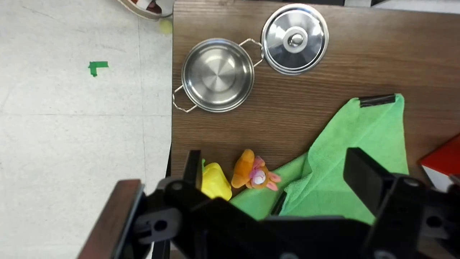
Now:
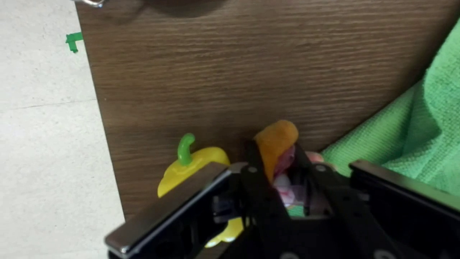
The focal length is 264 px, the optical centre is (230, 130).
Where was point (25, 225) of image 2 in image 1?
[19, 217]
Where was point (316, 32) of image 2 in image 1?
[268, 126]
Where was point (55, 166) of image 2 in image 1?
[58, 166]
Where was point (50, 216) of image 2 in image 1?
[44, 211]
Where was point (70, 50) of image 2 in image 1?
[90, 74]
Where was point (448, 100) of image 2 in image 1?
[318, 159]
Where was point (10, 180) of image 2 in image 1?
[13, 175]
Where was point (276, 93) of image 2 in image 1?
[250, 148]
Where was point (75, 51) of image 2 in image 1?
[95, 75]
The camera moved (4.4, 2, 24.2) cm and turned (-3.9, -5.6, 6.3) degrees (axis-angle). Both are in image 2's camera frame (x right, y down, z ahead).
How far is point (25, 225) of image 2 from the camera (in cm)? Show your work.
In image 1: (19, 217)
Lens distortion: small
Without the rotation = (19, 217) rotated by (3.9, 5.6, -6.3) degrees = (71, 212)
Parallax in x = 71 - 25 = 46 px
Pixels from centre = 71 - 230 = -159 px
Depth = (focal length * move right - pixels from centre * move ahead) / parallax = (264 * 4.4 - (-159) * 24.2) / 46 = (1161.6 - (-3847.8)) / 46 = 5009.4 / 46 = 108.9 cm
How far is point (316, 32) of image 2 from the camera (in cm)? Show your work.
In image 1: (268, 126)
Lens distortion: small
Without the rotation = (268, 126) rotated by (3.9, 5.6, -6.3) degrees = (293, 102)
Parallax in y = 102 - 32 = 70 px
Pixels from centre = 102 - 130 = -28 px
Depth = (focal length * move down - pixels from centre * move ahead) / parallax = (264 * 2 - (-28) * 24.2) / 70 = (528 - (-677.6)) / 70 = 1205.6 / 70 = 17.2 cm
